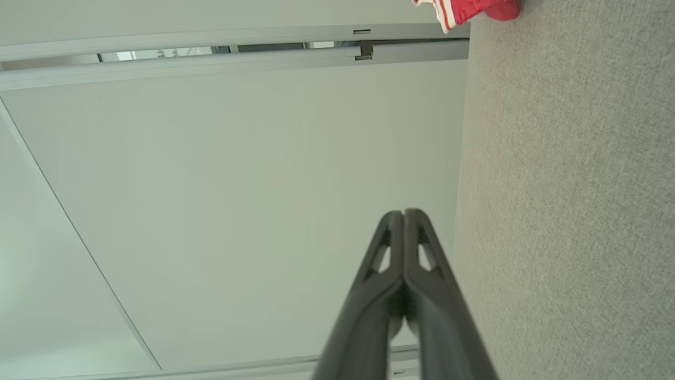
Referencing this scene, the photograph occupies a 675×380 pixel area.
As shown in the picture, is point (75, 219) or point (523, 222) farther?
point (75, 219)

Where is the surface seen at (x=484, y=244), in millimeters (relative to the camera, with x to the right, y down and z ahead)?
(160, 60, 406)

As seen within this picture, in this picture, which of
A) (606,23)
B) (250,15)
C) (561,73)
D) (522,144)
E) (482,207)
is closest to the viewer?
(606,23)

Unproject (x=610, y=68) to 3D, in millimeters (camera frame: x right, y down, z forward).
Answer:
(136, -61, 177)

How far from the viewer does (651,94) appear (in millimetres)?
152

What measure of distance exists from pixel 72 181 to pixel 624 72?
94.9 centimetres

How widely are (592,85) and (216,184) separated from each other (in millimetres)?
779

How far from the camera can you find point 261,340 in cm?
111.1

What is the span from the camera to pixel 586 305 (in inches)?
8.49

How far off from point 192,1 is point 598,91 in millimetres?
675

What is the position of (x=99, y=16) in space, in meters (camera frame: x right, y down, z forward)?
(-0.390, -0.286, 0.689)

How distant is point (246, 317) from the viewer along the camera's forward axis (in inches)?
41.69

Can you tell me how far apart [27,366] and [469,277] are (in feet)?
3.95

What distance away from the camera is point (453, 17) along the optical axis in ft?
0.83

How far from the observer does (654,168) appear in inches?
6.09

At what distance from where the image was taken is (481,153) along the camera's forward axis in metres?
0.40

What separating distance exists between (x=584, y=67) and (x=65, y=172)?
923mm

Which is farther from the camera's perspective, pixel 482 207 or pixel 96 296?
pixel 96 296

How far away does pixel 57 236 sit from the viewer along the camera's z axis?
35.63 inches

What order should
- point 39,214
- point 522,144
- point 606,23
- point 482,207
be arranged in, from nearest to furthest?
point 606,23 → point 522,144 → point 482,207 → point 39,214

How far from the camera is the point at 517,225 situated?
0.31m

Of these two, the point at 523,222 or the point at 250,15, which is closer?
the point at 523,222

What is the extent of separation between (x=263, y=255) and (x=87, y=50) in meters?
0.53
